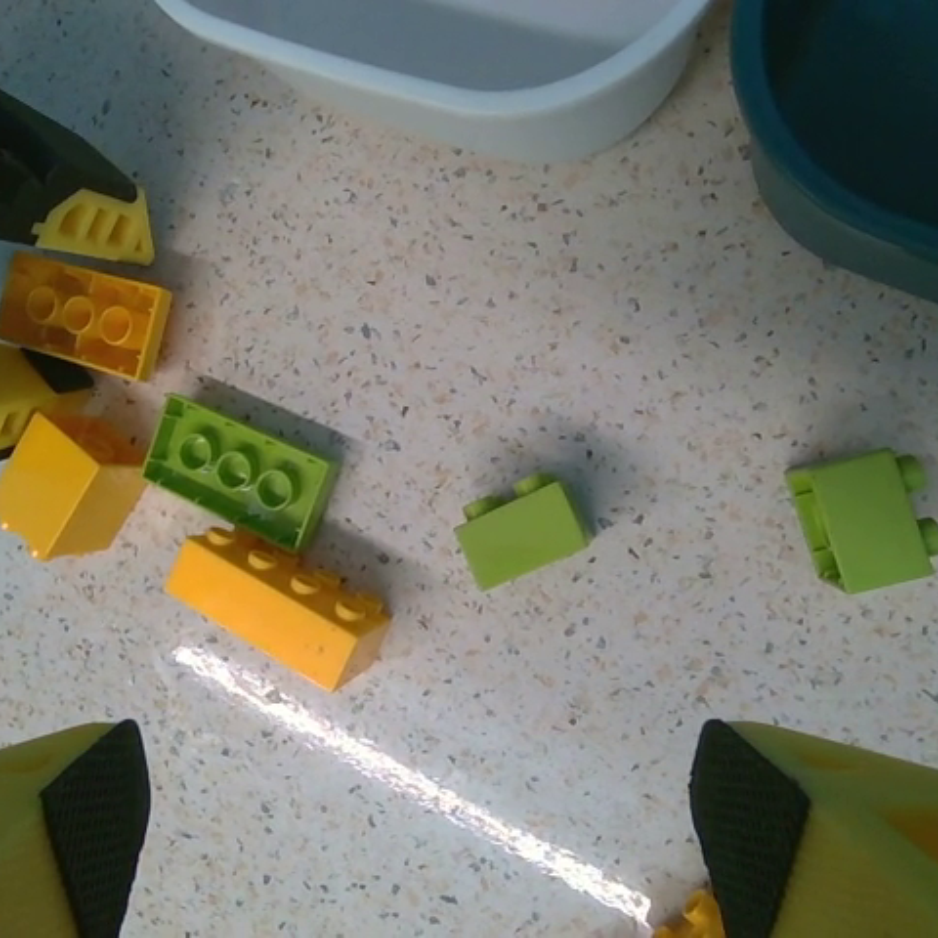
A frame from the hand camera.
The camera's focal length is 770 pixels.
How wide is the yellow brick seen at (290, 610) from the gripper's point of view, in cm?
Around 2.8cm across.
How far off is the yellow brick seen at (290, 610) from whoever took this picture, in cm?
The depth is 22.4cm.
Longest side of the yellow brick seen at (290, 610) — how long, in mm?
close to 68mm
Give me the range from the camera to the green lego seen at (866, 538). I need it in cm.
The camera is 18.0cm from the green lego seen at (866, 538).
